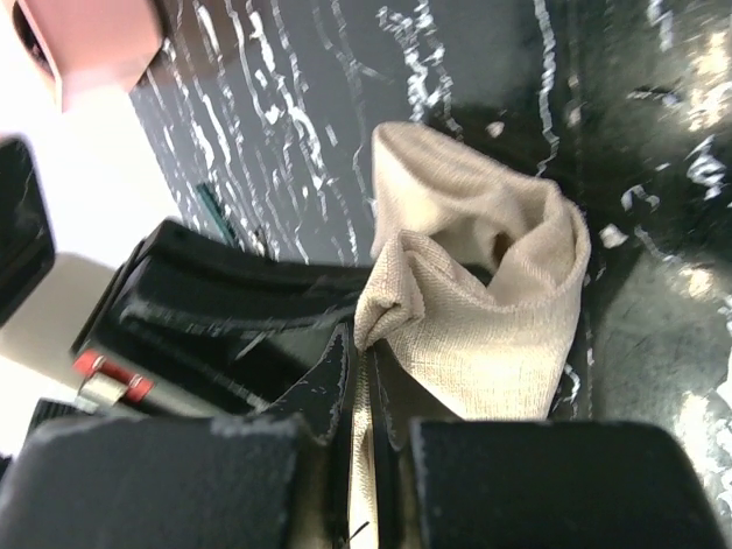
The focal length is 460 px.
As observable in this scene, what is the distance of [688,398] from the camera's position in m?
0.13

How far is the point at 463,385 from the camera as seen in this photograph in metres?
0.15

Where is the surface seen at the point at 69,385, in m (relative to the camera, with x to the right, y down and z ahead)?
(-0.081, 0.030, 0.124)

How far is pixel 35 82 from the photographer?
54.6 centimetres

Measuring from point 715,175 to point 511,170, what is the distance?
0.06 metres

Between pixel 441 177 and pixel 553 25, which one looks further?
pixel 441 177

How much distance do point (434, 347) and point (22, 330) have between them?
0.12 meters

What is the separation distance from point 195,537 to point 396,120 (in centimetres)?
17.4

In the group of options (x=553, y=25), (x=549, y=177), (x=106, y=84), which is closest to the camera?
(x=553, y=25)

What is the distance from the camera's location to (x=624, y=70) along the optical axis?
10.8 centimetres

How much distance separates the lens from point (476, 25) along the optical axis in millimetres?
135

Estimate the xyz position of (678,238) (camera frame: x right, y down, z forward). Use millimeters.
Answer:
(79, -9, 114)

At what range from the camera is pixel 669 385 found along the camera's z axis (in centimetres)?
13.4

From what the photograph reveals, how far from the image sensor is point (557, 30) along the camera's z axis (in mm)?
117

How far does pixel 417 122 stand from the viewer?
0.17m

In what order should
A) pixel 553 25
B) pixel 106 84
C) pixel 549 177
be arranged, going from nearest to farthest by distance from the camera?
1. pixel 553 25
2. pixel 549 177
3. pixel 106 84

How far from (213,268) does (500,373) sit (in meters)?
0.10

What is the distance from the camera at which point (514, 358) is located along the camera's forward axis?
13.4 centimetres

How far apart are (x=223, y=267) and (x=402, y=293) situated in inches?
2.57

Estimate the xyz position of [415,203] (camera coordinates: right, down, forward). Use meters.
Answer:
(0.017, -0.024, 0.153)

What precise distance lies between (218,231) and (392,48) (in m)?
0.38

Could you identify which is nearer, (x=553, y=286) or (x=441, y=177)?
(x=553, y=286)

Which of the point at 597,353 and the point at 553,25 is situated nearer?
the point at 553,25
